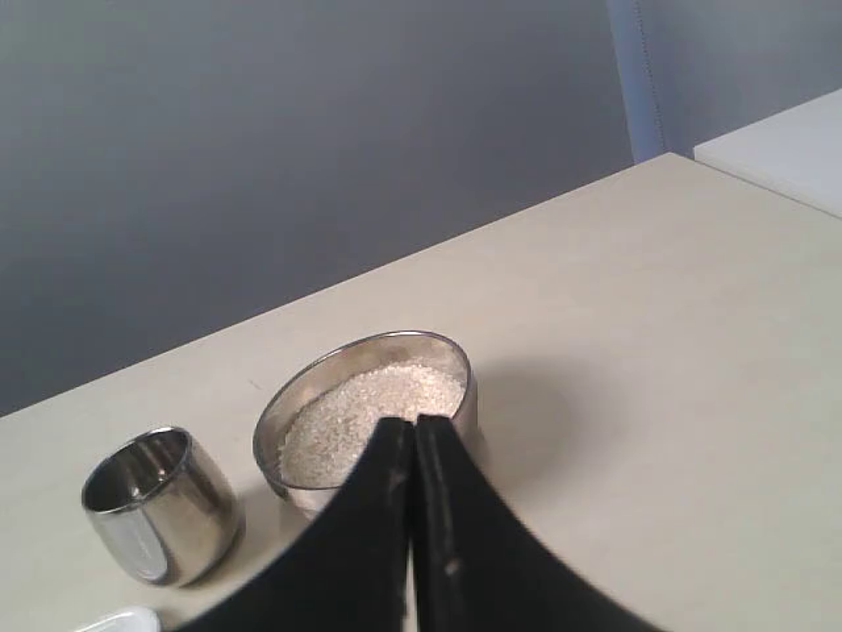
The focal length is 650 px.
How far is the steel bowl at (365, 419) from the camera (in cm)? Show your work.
Real size ≈ 13.5 cm
Edges: (260, 466), (467, 358)
Apparent size = √((467 - 260)² + (466 - 358)²) = 233 px
Depth = focal length · real size / apparent size = 650 · 13.5 / 233 = 37.7 cm
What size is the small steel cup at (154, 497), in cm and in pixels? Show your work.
Real size ≈ 9.4 cm
Edges: (120, 449), (208, 572)
Apparent size = √((208 - 120)² + (572 - 449)²) = 151 px
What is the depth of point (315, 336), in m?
0.613
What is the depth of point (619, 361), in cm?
43.8
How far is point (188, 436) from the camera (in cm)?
39.0
